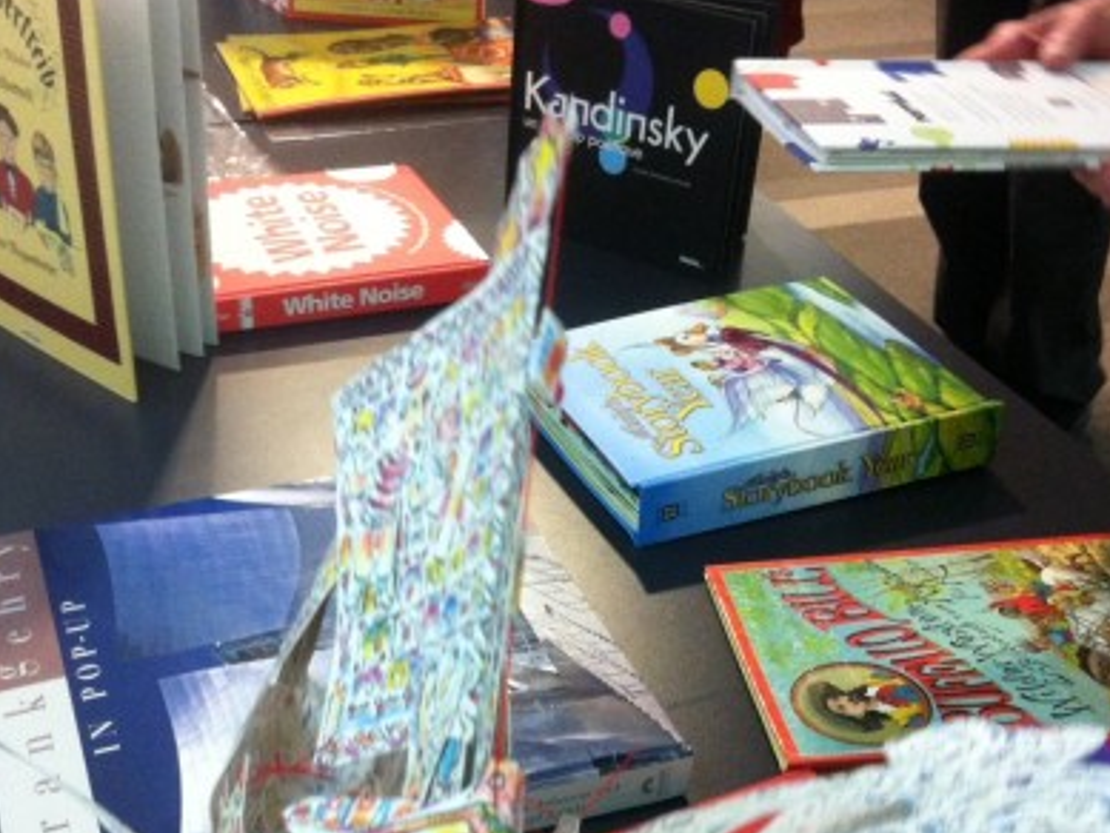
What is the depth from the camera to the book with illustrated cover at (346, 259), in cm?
117.8
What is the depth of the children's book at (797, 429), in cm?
95.3
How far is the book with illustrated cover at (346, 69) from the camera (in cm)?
150.9
